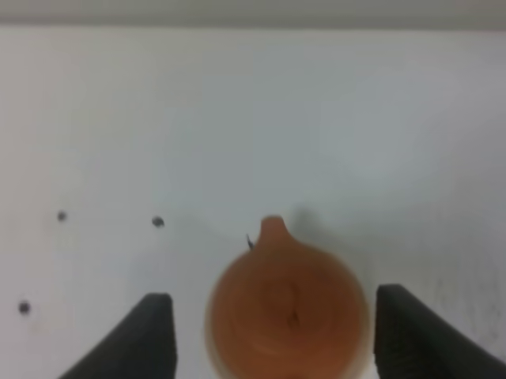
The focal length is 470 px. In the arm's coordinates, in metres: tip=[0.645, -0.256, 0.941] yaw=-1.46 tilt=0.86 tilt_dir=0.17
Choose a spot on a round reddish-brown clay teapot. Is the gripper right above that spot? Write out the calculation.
Round reddish-brown clay teapot: at (287, 317)
Where the gripper would land: (280, 376)
Offset right in the picture ≈ 0.005 m
Offset up in the picture ≈ 0.028 m
Picture right, in the arm's axes = (cos(yaw), sin(yaw)) = (cos(-1.46), sin(-1.46)) = (0.111, -0.994)
Picture up, in the arm's axes = (-sin(yaw), cos(yaw)) = (0.994, 0.111)
Move = offset right × picture right + offset up × picture up = 0.005 × (0.111, -0.994) + 0.028 × (0.994, 0.111) = (0.028, -0.002) m
Target = tip + move = (0.645, -0.256) + (0.028, -0.002) = (0.673, -0.258) m
Distance to move = √(0.028² + (-0.002)²) = 0.028 m
Lined up (within 0.02 m)? 0.028 ≥ 0.02, so no
